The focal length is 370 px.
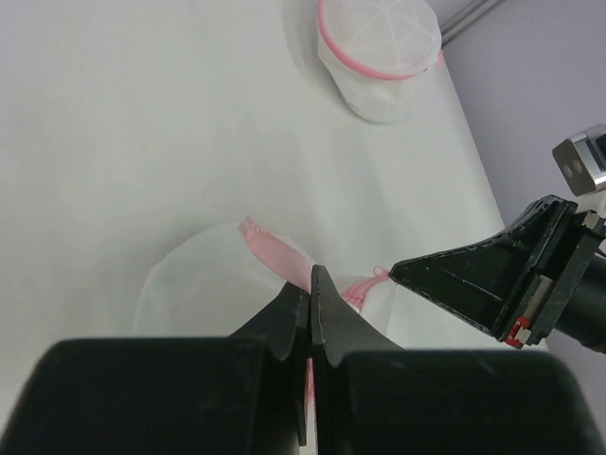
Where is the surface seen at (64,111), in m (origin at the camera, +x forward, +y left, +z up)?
(0.293, 0.195, 0.093)

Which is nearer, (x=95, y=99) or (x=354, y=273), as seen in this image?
(x=95, y=99)

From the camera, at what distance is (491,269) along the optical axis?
249 millimetres

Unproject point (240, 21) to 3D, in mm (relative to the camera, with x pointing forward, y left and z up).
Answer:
(438, 80, 247)

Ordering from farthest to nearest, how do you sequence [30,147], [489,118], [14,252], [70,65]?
1. [489,118]
2. [70,65]
3. [30,147]
4. [14,252]

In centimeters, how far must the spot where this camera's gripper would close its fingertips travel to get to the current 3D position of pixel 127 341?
11.6

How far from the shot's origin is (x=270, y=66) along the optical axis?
44.4 centimetres

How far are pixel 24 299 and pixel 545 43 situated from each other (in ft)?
2.708

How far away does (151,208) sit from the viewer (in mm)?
312

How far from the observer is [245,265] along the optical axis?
336 mm

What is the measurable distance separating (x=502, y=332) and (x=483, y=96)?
2.127 ft

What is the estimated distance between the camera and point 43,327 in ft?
0.806

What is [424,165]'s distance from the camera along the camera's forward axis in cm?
58.2

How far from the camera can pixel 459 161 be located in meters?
0.655

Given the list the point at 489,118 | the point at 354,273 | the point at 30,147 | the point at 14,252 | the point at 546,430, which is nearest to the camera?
the point at 546,430

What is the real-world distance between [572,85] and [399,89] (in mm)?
359

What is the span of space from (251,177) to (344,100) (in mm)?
207

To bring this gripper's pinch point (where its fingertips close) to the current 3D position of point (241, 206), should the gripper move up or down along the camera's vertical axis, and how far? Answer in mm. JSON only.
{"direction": "up", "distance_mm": 41}

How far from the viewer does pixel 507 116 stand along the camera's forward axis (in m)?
0.709

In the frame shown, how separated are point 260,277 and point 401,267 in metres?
0.132

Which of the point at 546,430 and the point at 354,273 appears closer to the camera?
the point at 546,430

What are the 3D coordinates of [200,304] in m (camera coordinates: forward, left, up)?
(0.304, 0.088, -0.063)

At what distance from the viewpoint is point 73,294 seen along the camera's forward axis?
0.261 metres

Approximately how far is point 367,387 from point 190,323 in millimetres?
289

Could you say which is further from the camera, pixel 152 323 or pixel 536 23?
pixel 536 23

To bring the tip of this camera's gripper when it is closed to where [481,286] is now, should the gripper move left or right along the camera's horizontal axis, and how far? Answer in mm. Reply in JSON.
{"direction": "right", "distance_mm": 118}

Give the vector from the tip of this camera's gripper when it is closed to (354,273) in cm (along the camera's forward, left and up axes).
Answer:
(27.7, -5.3, -3.3)
